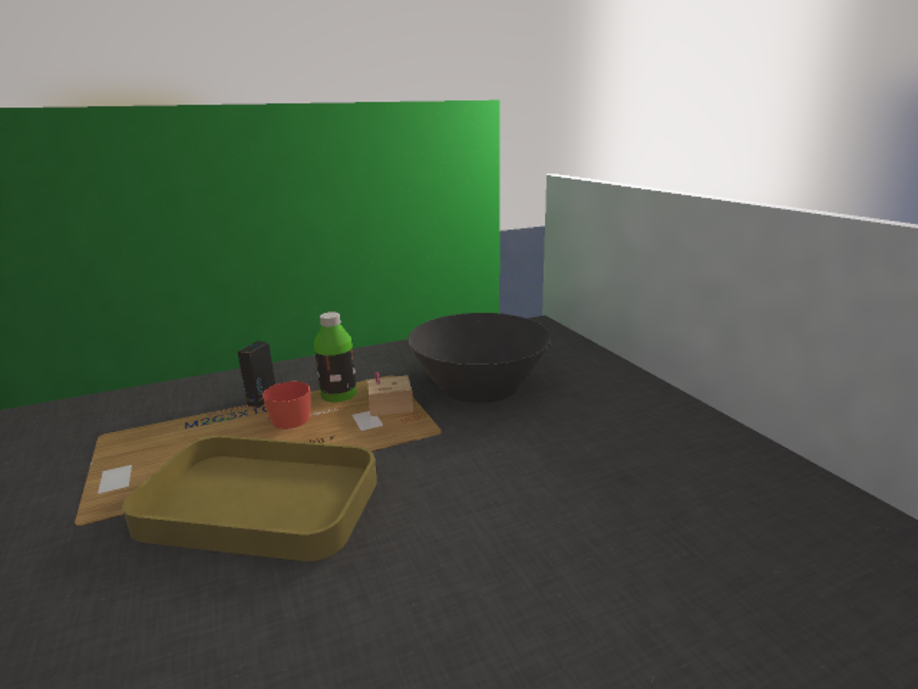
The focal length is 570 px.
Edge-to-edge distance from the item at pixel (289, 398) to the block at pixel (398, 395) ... 3 inches
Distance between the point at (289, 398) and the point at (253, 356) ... 3 inches
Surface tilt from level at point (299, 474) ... 0 deg
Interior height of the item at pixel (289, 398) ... 2 inches
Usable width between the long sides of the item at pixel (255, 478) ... 6 inches
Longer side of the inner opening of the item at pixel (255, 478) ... 10 inches
